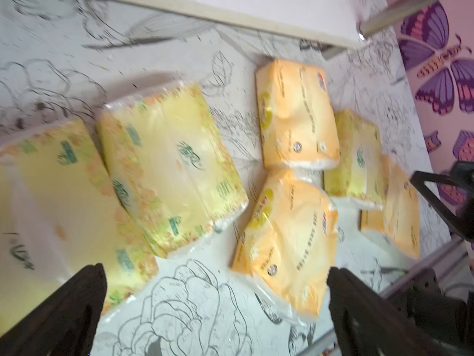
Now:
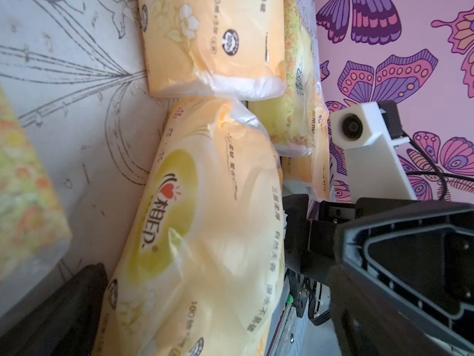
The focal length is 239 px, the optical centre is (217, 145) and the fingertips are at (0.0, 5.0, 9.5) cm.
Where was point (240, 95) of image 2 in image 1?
[304, 168]
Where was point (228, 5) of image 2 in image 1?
[295, 134]
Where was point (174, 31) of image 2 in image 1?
[274, 146]
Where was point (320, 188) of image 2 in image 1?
[404, 243]
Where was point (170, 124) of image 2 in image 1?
[267, 178]
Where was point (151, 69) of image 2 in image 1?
[265, 158]
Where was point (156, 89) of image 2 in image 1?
[266, 165]
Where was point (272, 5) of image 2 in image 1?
[321, 127]
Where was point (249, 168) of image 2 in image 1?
[302, 200]
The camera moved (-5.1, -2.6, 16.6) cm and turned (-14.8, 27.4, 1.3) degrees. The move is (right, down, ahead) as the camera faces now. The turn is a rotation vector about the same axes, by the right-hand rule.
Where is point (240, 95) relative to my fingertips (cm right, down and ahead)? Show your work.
In image 1: (304, 168)
Lens distortion: small
Without the rotation = (304, 168) rotated by (14.8, -27.4, -1.3) degrees = (185, 104)
Parallax in x = 185 − 240 = -55 px
Pixels from centre = 185 − 217 = -32 px
Depth = (focal length × move right − pixels from centre × move ahead) ÷ parallax = (239 × (-5.1) − (-32) × 16.6) ÷ (-55) = (-1218.9 − (-531.2)) ÷ (-55) = -687.7 ÷ (-55) = 12.5 cm
Right of the camera ≈ 1.2 cm
Down from the camera ≈ -2.4 cm
From the fingertips = (right, down, depth) − fingertips = (1.2, -2.4, 12.5) − (0.0, 5.0, 9.5) = (1.2, -7.4, 3.0) cm
If I closed now, would that point be between the fingertips? no
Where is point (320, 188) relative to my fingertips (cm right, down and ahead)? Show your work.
In image 1: (404, 243)
Lens distortion: small
Without the rotation = (404, 243) rotated by (14.8, -27.4, -1.3) degrees = (257, 162)
Parallax in x = 257 − 320 = -63 px
Pixels from centre = 257 − 217 = 40 px
Depth = (focal length × move right − pixels from centre × move ahead) ÷ parallax = (239 × (-5.1) − 40 × 16.6) ÷ (-63) = (-1218.9 − 664) ÷ (-63) = -1882.9 ÷ (-63) = 29.9 cm
Right of the camera ≈ 12.9 cm
Down from the camera ≈ 5.0 cm
From the fingertips = (right, down, depth) − fingertips = (12.9, 5.0, 29.9) − (0.0, 5.0, 9.5) = (12.9, 0.0, 20.4) cm
If I closed now, would that point be between the fingertips? no
